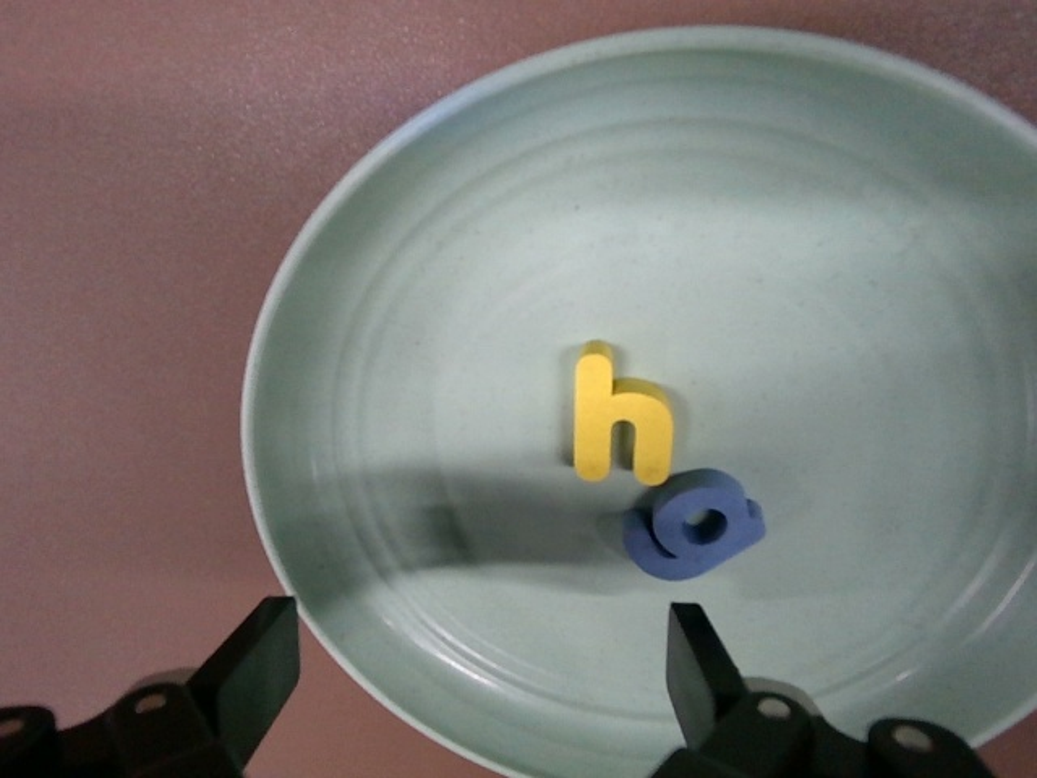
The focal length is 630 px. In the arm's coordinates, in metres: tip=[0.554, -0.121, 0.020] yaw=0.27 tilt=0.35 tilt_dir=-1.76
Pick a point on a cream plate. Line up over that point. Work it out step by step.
Cream plate: at (789, 222)
Where the gripper would land: (500, 578)
Gap right in the picture ~ 0.067 m
Gap up in the picture ~ 0.102 m
Picture right, in the arm's axes = (cos(yaw), sin(yaw)) = (cos(0.27), sin(0.27)) = (0.964, 0.267)
Picture up, in the arm's axes = (-sin(yaw), cos(yaw)) = (-0.267, 0.964)
Move = gap right * picture right + gap up * picture up = 0.067 * (0.964, 0.267) + 0.102 * (-0.267, 0.964) = (0.037, 0.116) m
Target = tip + move = (0.554, -0.121) + (0.037, 0.116) = (0.591, -0.005) m
Distance to move = sqrt(0.037**2 + 0.116**2) = 0.122 m
Lined up to begin with (within 0.02 m)? 0.122 >= 0.02, so no
